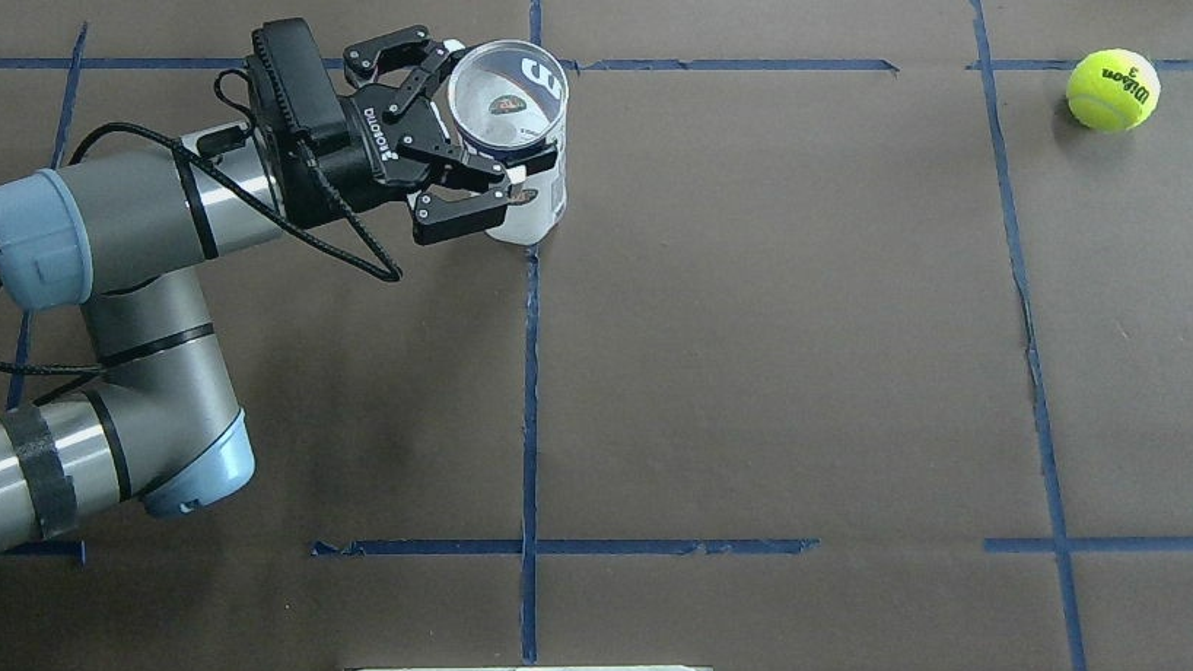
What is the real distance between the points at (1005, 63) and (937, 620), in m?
0.468
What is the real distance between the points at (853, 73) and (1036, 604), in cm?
44.1
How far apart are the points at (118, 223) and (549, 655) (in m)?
0.429
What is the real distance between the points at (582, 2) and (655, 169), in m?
0.175
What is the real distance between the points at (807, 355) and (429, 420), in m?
0.303
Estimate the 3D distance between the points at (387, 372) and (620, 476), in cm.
19.8
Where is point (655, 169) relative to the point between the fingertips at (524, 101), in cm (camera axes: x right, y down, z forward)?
10.5, 4.3, 18.2
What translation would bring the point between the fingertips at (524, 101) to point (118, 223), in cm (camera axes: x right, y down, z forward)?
-21.9, 7.7, -12.0
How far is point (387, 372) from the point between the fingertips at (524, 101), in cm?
26.1
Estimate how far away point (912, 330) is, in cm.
81.8
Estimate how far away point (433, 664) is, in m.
0.718
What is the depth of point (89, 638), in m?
0.733
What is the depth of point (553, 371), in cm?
79.7
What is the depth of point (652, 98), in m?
0.889
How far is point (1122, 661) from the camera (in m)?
0.732
